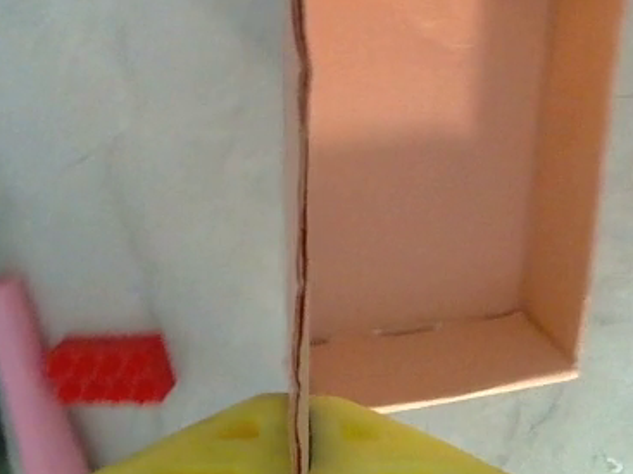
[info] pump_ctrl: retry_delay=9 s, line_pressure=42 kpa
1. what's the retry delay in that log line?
9 s
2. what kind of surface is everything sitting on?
a pale grey, marble-looking surface
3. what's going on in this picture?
a yellow gripper is over the edge of an open cardboard box, with a red block and a long pink object lying off to the left.
4. Compared to 20 mm, is the small red plastic block at pixel (x=109, y=367) wider? (Y/N)
Y
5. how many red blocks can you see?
there's just one red block.
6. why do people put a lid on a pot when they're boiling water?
it keeps the heat in so the water boils faster.
7. Could you estimate how far the small red plastic block at pixel (x=109, y=367) is from the camera? Tell me briefly.
Estimated at 348 mm.
